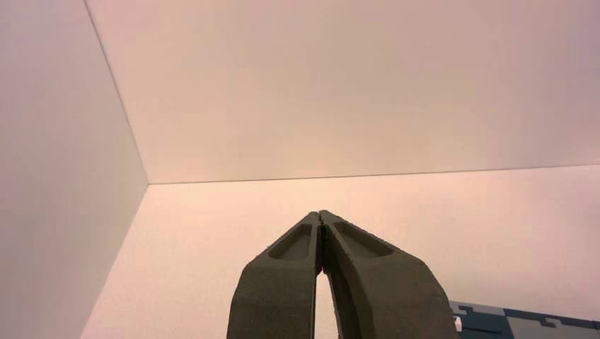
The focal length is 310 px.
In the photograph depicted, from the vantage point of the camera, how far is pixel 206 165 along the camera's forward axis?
0.654 m

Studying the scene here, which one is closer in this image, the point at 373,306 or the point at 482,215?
the point at 373,306

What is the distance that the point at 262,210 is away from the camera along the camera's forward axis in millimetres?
605

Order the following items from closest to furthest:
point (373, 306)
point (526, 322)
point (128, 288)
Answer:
point (373, 306)
point (526, 322)
point (128, 288)

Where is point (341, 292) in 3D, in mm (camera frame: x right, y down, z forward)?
(15, 43, 107)

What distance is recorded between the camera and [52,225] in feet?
1.320

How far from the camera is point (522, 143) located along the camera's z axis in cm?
66.5

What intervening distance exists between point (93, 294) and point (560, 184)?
917mm

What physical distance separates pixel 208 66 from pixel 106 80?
17.6 cm

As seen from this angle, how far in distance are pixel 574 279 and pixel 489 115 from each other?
12.59 inches

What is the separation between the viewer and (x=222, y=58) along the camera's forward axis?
0.524 metres

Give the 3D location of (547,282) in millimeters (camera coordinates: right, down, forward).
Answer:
(393, 179, 481)

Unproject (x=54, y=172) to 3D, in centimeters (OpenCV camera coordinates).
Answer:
(-33.0, 0.3, 40.8)

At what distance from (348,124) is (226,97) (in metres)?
0.241

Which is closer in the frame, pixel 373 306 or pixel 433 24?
pixel 373 306

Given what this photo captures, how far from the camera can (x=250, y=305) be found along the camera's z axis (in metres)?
0.070

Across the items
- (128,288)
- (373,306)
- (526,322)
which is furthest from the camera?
(128,288)

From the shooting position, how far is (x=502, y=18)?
505 mm

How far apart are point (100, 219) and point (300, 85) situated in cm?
40.8

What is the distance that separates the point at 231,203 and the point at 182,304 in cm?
21.6

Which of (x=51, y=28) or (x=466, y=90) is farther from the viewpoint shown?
(x=466, y=90)

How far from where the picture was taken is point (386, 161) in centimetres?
67.3

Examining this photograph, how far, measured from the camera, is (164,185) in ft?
2.177
